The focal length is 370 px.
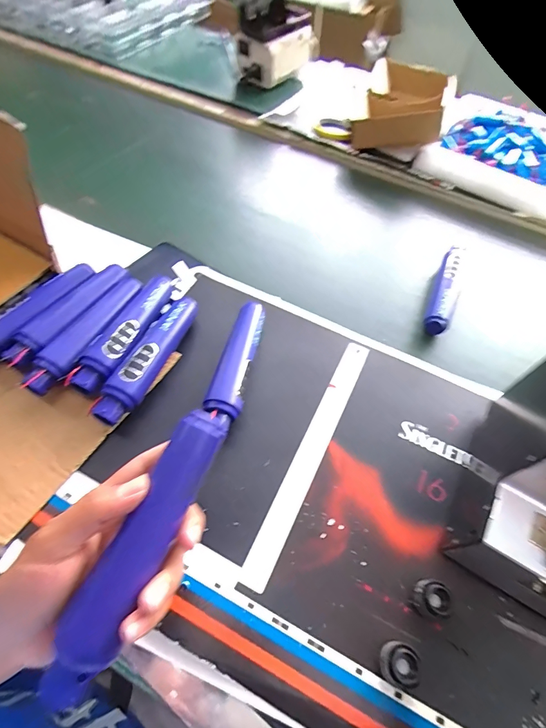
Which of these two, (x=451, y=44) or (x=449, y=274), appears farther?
(x=451, y=44)

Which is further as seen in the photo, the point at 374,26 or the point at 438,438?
the point at 374,26

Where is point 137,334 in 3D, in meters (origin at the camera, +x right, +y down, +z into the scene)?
(-0.153, -0.034, 0.416)

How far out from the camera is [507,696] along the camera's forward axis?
0.292 metres

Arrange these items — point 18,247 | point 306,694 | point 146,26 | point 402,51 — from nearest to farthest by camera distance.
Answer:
point 306,694 < point 18,247 < point 146,26 < point 402,51

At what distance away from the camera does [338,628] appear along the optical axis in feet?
1.015

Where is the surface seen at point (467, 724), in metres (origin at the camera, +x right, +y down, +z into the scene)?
(0.148, 0.274, 0.280)

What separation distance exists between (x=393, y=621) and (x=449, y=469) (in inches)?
6.15

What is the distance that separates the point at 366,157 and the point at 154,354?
0.579 metres

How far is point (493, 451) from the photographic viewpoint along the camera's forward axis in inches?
15.70

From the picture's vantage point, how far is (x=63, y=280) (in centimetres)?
45.0

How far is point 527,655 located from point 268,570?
22.4cm

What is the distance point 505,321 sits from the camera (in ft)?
1.644

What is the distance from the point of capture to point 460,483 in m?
0.380

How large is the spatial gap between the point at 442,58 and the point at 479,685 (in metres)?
2.311

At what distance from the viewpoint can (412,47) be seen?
5.468 ft

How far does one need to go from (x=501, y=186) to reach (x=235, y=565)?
737mm

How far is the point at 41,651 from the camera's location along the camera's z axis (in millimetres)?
224

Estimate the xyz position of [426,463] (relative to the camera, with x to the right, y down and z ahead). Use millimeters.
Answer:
(164, 106, 393)

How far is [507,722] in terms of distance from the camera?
28.3 centimetres

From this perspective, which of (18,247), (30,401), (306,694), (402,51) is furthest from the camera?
(402,51)

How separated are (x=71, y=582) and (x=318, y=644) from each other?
8.07 inches

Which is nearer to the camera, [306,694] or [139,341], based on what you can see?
[306,694]
